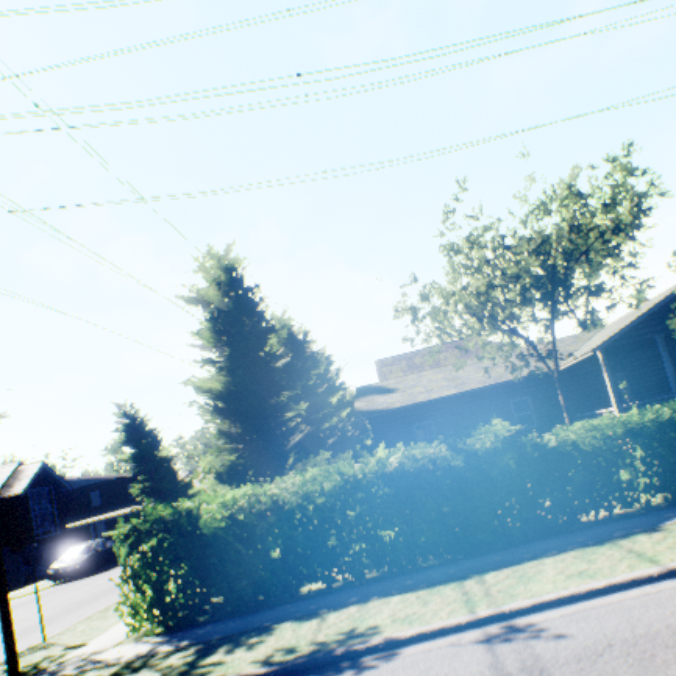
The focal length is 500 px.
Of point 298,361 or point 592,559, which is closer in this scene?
point 592,559

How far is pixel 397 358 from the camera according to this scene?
1989 inches

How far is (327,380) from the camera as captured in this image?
102 ft

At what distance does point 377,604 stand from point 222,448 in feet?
31.6

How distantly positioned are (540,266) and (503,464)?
626cm

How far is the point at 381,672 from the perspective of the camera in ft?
18.3

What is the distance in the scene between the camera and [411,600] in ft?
25.0

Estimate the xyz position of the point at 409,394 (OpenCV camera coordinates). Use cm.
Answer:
(378, 304, 2536)

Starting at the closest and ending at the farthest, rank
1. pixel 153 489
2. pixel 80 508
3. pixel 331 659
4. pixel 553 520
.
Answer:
1. pixel 331 659
2. pixel 553 520
3. pixel 153 489
4. pixel 80 508

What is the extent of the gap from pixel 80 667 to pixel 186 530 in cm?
293

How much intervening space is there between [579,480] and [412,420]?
15303 mm

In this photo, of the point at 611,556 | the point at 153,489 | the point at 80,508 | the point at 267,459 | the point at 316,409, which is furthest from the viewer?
the point at 80,508

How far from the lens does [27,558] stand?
41.8ft

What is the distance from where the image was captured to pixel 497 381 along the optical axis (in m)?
23.3

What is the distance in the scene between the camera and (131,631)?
10190mm

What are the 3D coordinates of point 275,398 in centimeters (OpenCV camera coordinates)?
(-215, 230, 1812)

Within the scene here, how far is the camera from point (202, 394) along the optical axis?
57.4ft

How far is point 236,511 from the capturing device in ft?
33.4

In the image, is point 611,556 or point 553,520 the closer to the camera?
point 611,556

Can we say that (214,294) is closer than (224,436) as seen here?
No

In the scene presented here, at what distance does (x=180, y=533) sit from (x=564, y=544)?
7828mm

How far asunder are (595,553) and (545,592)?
5.59 feet

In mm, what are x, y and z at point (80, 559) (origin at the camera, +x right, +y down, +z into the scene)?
(-13307, 11775, 26760)
